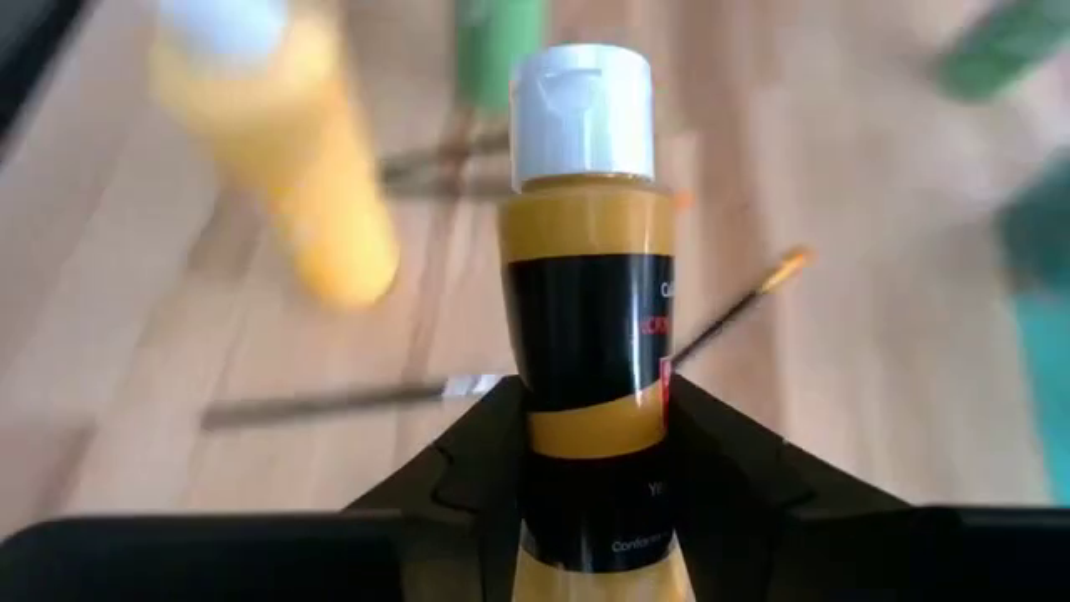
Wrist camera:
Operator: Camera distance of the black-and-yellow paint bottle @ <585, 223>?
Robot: 3.5 inches
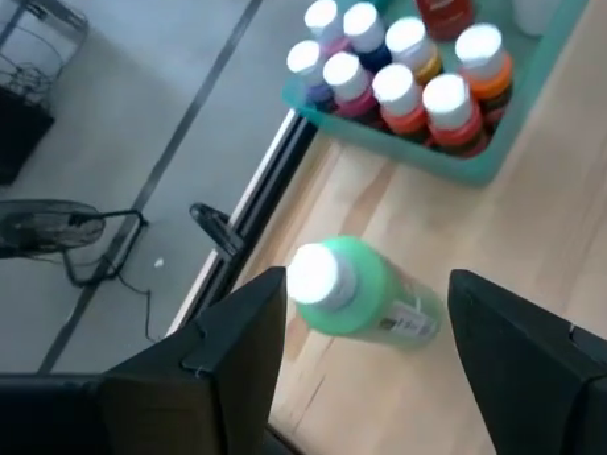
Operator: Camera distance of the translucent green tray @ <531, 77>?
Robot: 11.2 inches
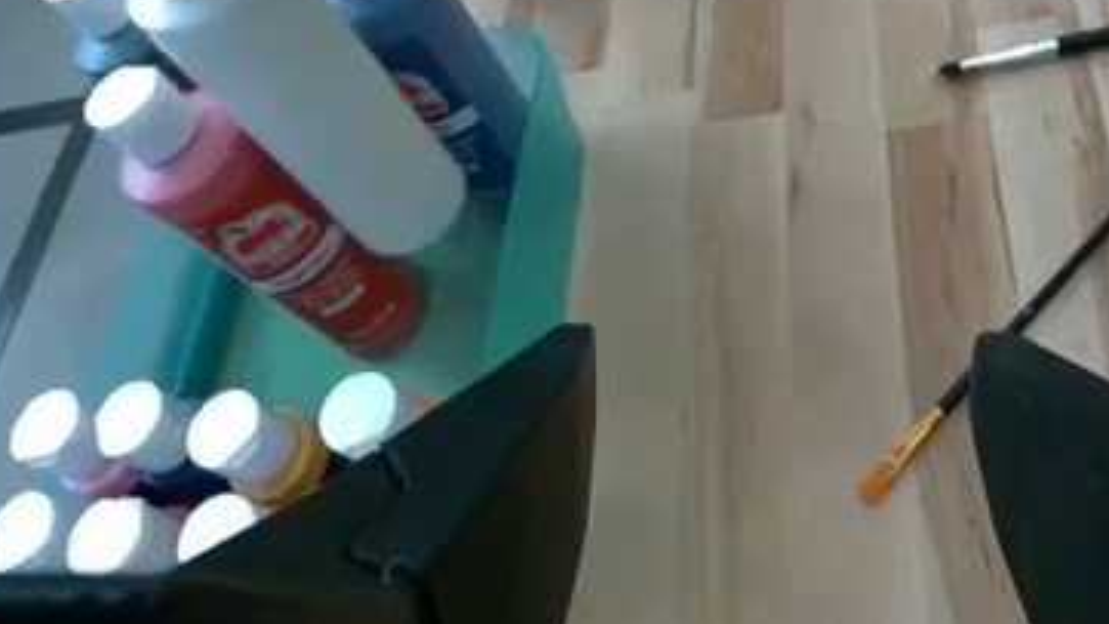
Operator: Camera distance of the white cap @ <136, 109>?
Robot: 12.3 inches
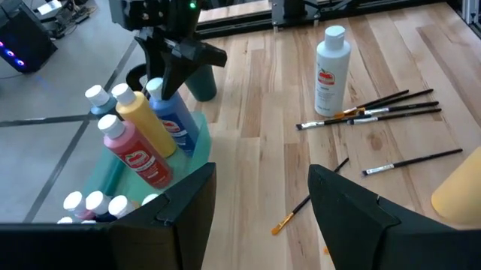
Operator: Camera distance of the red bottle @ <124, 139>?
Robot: 13.0 inches
